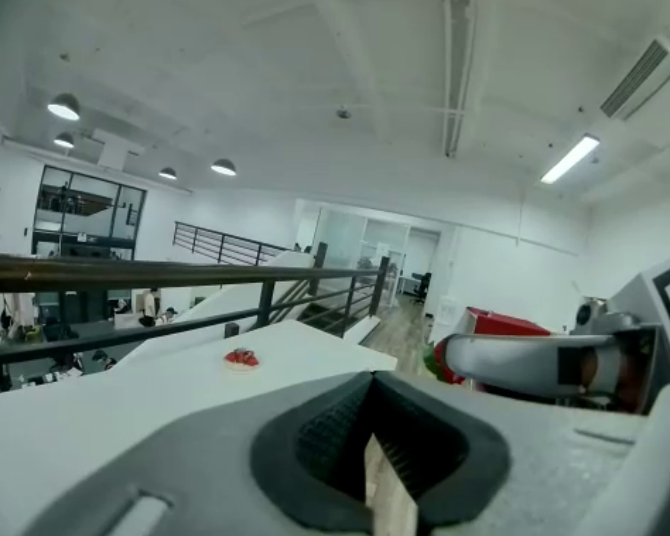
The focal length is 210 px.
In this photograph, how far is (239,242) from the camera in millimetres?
5887

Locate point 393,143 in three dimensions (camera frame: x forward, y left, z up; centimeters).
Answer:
(386.9, -112.1, 255.8)

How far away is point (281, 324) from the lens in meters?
1.071

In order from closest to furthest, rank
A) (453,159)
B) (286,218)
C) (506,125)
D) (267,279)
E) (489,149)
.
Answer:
(267,279)
(506,125)
(489,149)
(453,159)
(286,218)

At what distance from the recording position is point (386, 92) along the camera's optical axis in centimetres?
258.5

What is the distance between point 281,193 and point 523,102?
4936 mm

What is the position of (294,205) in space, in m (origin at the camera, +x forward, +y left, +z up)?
(5.254, 1.023, 1.541)

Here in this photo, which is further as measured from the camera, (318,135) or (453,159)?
(318,135)

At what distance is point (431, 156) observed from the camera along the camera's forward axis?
3592 millimetres

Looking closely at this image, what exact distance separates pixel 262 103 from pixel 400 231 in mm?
4574

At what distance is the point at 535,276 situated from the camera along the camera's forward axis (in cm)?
285.7

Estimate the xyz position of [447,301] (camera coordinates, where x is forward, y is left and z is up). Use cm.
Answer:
(308.8, -179.0, -55.5)

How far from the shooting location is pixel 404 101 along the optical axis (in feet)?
8.660

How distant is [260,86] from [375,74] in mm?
1995

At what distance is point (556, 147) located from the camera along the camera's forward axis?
75.25 inches

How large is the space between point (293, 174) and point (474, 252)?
13.901 feet

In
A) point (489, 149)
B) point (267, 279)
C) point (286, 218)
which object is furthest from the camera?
point (286, 218)

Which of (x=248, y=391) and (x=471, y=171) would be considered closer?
(x=248, y=391)

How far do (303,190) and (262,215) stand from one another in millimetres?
1572

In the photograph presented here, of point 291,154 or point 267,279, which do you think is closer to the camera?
point 267,279

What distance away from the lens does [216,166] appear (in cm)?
384.5

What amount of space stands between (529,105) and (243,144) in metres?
6.206

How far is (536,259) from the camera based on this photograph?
9.321 feet
